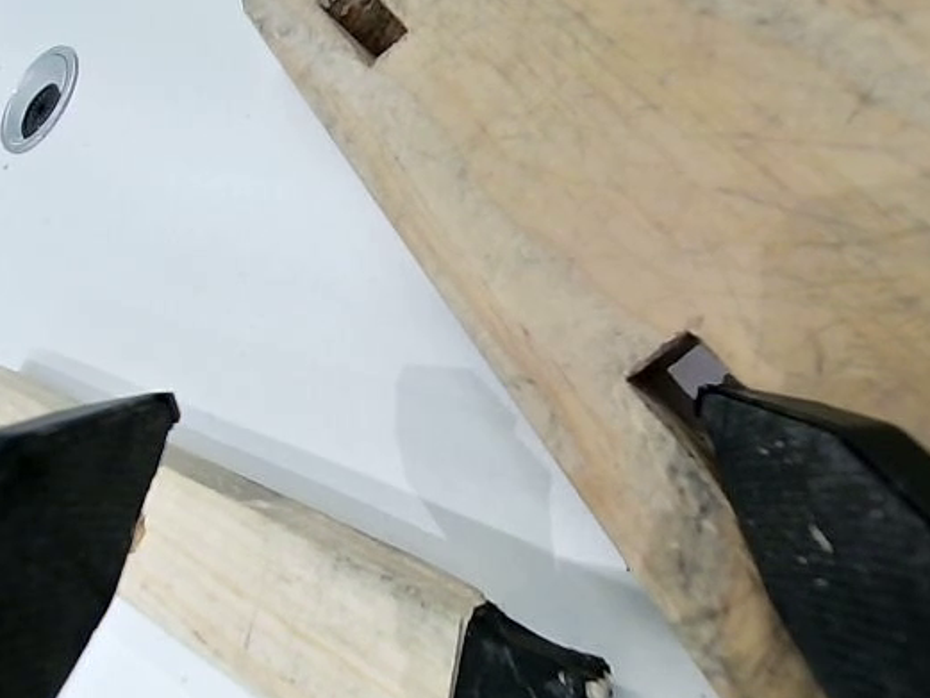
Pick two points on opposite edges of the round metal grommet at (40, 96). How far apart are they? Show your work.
Physical span ≈ 6.0 cm
Edge pixels: (8, 151), (70, 49)
Span in pixels = sqrt((70 - 8)^2 + (151 - 49)^2) = 119 px
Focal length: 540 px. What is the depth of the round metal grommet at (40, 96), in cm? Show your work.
Distance = focal length * physical span / span in pixels = 540 * 6.0 / 119 = 27.2 cm
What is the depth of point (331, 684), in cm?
11.8
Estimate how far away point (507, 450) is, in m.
0.129
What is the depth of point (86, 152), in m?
0.238
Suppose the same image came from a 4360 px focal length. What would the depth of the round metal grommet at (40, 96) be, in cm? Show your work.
Distance = focal length * physical span / span in pixels = 4360 * 6.0 / 119 = 219.8 cm
